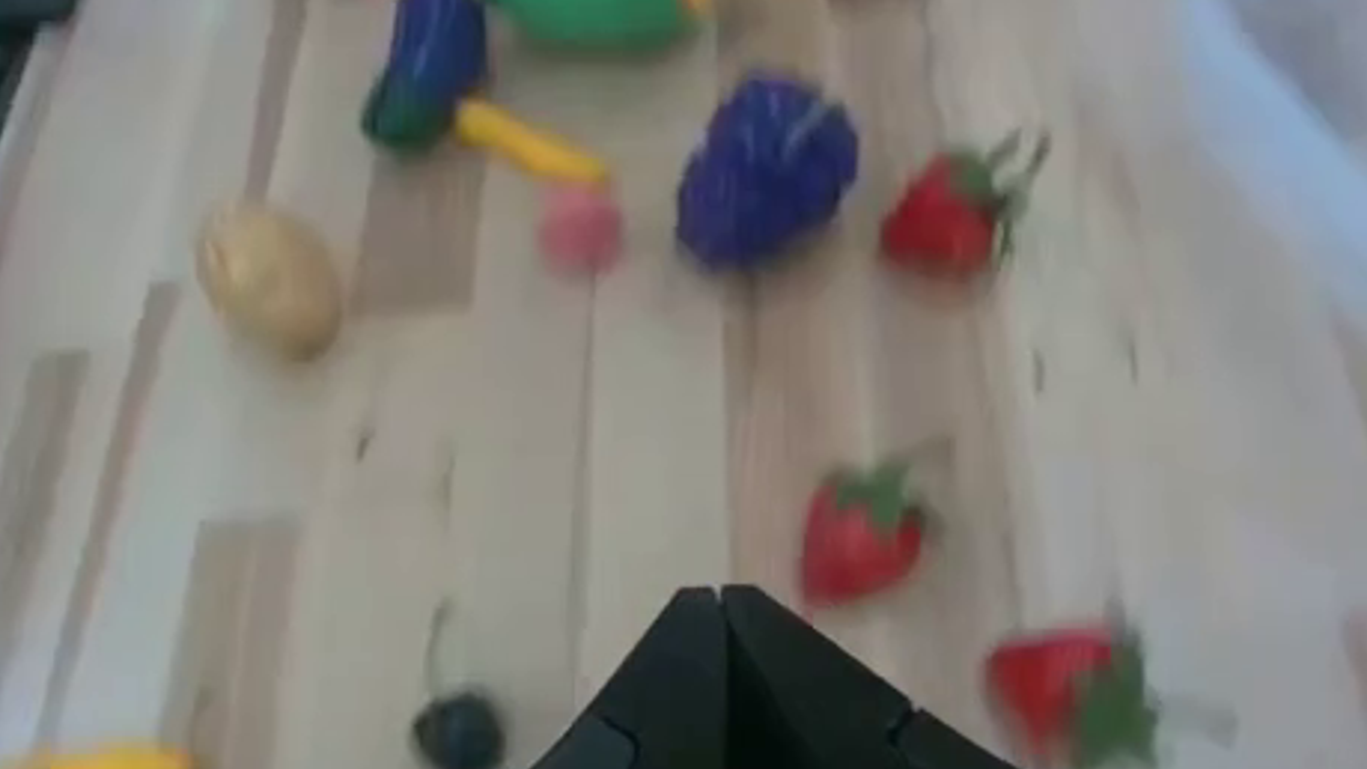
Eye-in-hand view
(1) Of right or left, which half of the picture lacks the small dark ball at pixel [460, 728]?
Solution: Right.
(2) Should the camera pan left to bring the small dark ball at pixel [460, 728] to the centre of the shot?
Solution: Yes.
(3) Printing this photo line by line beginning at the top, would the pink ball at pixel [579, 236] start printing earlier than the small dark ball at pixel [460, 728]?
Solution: Yes.
